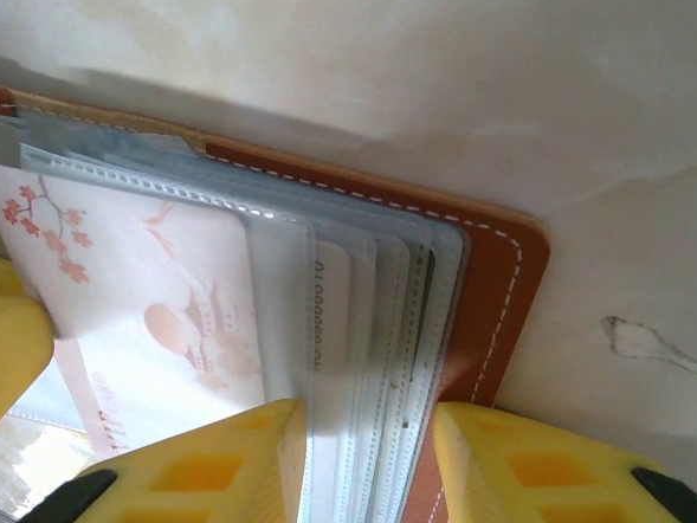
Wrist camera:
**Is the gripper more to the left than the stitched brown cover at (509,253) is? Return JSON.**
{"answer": true}

